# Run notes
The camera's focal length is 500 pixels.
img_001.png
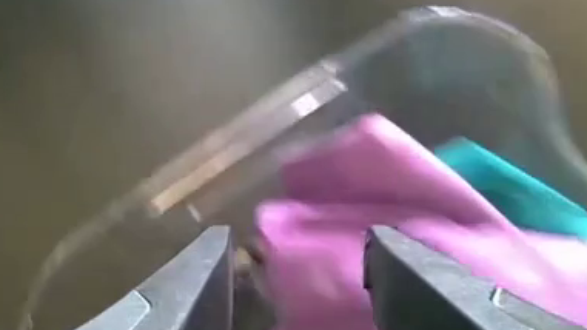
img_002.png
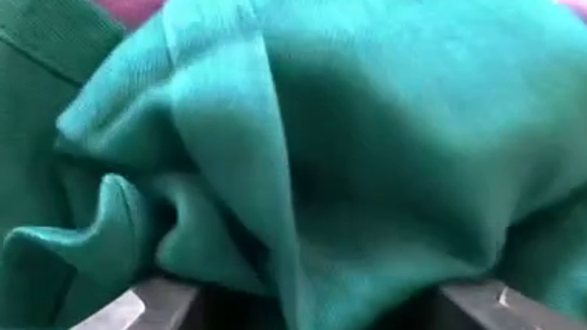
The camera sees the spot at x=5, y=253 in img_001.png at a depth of 23.9 centimetres.
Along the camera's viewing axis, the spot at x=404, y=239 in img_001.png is 9.7 centimetres out.
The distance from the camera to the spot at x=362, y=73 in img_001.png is 26.2 centimetres.
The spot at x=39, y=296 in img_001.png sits 23.2 centimetres from the camera.
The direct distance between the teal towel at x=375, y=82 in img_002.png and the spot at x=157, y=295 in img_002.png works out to 4.6 centimetres.
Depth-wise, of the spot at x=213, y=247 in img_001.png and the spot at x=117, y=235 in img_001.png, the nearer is the spot at x=213, y=247 in img_001.png.
